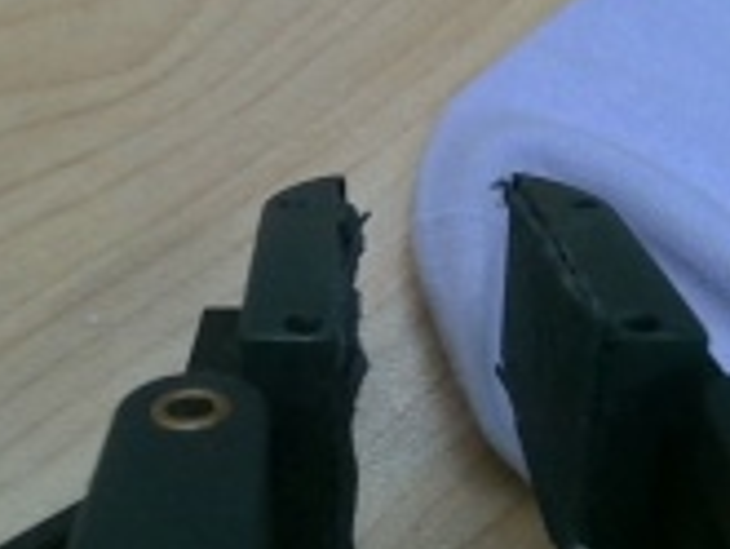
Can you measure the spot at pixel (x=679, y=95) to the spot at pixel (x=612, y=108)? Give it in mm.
I get 11 mm.
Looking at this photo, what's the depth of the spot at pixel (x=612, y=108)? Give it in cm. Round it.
I'd say 13 cm.
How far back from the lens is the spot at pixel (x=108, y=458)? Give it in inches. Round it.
Approximately 3 in.
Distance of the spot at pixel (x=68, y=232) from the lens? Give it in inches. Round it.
I'd estimate 5 in.
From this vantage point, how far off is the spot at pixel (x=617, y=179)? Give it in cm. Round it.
About 12 cm from the camera.
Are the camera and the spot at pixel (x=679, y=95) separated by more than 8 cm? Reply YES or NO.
YES
